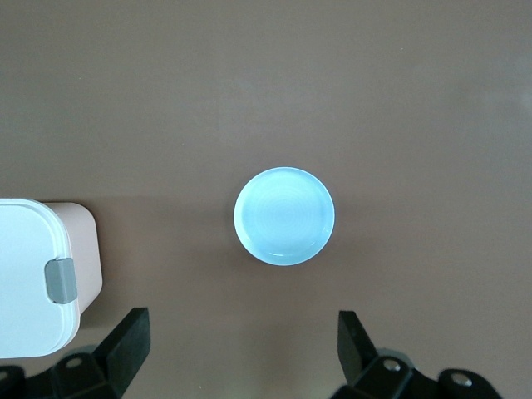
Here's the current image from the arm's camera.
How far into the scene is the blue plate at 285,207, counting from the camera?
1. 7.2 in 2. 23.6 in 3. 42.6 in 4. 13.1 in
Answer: 2. 23.6 in
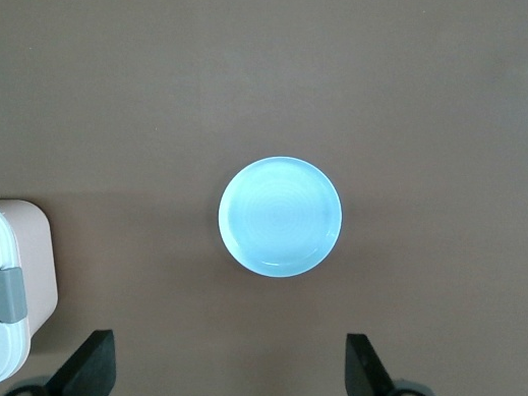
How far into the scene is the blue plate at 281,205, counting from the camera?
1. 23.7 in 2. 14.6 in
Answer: 1. 23.7 in
